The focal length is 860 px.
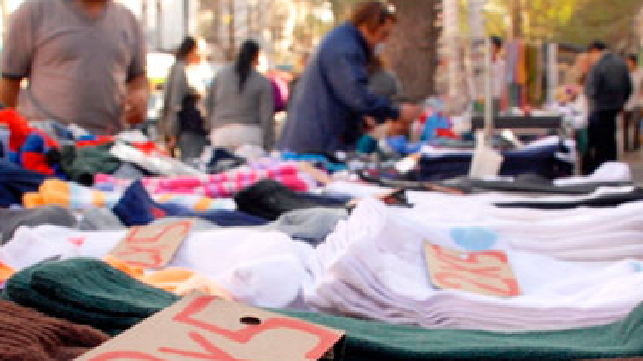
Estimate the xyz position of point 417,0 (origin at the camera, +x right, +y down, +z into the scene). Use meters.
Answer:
(1.25, -2.36, 11.40)

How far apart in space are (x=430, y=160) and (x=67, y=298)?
8.21 feet

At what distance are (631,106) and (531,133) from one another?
36.1 ft

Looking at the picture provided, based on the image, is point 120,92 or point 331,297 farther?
point 120,92

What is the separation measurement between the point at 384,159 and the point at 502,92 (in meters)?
3.29

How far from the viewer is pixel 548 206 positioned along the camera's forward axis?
6.95 feet

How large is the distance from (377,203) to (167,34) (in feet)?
118

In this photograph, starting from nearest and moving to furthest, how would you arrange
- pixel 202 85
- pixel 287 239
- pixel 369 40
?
pixel 287 239
pixel 369 40
pixel 202 85

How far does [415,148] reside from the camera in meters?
5.03

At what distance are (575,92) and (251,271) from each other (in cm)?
1458

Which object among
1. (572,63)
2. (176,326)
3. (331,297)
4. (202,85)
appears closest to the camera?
(176,326)

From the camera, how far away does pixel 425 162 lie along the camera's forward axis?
3.51 metres

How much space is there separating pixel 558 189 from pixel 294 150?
2.52 meters

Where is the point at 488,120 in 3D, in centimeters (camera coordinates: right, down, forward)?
(88, -32, 456)

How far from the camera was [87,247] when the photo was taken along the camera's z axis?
71.4 inches

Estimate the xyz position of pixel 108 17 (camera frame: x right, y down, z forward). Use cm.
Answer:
(-97, -74, 392)

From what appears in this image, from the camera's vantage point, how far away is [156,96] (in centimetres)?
1790

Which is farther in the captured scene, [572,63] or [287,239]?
[572,63]

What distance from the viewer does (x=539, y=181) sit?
2.68m

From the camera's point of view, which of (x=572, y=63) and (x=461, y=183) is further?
(x=572, y=63)

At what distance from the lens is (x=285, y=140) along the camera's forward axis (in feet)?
15.9

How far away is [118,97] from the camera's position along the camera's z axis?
4.08m

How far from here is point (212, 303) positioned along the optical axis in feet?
3.60
